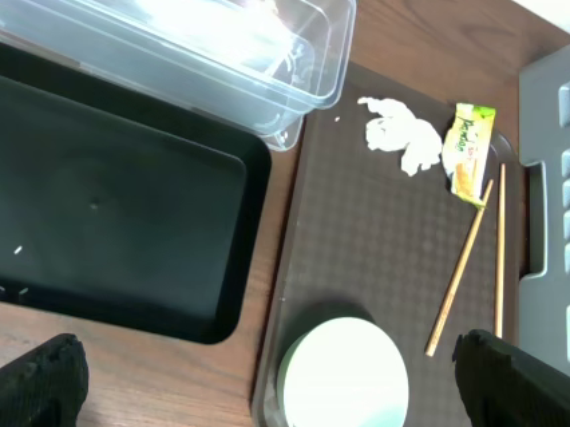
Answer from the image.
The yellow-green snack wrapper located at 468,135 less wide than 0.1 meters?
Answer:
yep
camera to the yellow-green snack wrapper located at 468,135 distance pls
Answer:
Roughly 520 millimeters.
